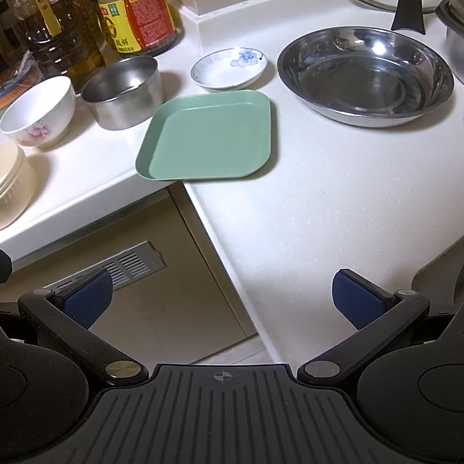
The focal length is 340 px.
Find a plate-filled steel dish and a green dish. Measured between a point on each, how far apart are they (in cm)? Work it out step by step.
Plate-filled steel dish: at (372, 77), depth ≈ 36.1 cm
Green dish: at (214, 135), depth ≈ 36.2 cm
Offset in the image plane ≈ 20.1 cm
Depth offset = 36.2 − 36.1 = 0.1 cm
Straight-line distance = √(offset in the image plane² + depth offset²) = √(20.1² + 0.1²) = 20.1 cm
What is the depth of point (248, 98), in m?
0.385
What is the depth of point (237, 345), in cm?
90.3
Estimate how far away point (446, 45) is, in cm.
34.5
